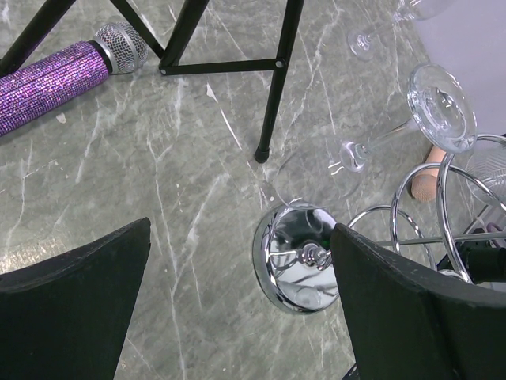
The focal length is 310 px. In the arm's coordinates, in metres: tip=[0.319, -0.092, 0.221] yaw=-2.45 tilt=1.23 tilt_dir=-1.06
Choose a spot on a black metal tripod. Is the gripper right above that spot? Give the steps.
Black metal tripod: at (16, 51)
Where the gripper would land: (154, 260)
Gap right in the picture ≈ -0.144 m
Gap up in the picture ≈ 0.160 m
Picture right, in the arm's axes = (cos(yaw), sin(yaw)) = (cos(-2.45), sin(-2.45)) = (-0.770, -0.638)
Picture up, in the arm's axes = (-sin(yaw), cos(yaw)) = (0.638, -0.770)
Move = gap right × picture right + gap up × picture up = -0.144 × (-0.770, -0.638) + 0.160 × (0.638, -0.770) = (0.213, -0.031) m
New position = tip + move = (0.319, -0.092) + (0.213, -0.031) = (0.532, -0.123) m
Length of the move = √(0.213² + (-0.031)²) = 0.215 m
Lined up (within 0.02 m)? 0.215 ≥ 0.02, so no
